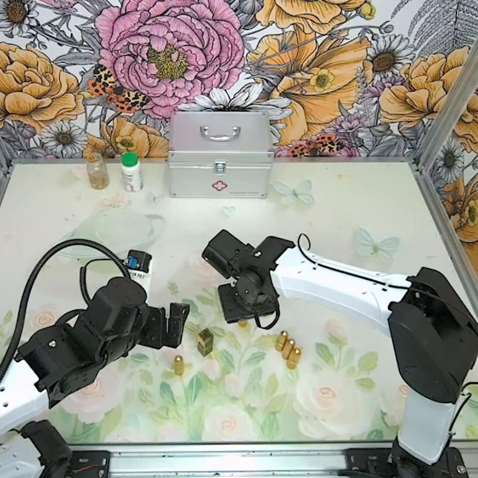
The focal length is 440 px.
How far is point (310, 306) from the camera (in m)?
0.965
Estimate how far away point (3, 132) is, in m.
1.206
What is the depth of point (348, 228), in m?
1.094
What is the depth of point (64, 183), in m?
1.194
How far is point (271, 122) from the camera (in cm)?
117.9
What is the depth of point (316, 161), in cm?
129.1
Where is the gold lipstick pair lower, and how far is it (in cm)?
(291, 355), 84.7 cm
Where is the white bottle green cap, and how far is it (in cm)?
(130, 168), 111.9 cm
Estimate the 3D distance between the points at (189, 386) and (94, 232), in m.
0.440
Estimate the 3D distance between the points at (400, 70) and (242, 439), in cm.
89.0
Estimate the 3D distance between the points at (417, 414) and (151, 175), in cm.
83.8
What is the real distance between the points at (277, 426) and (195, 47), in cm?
80.4
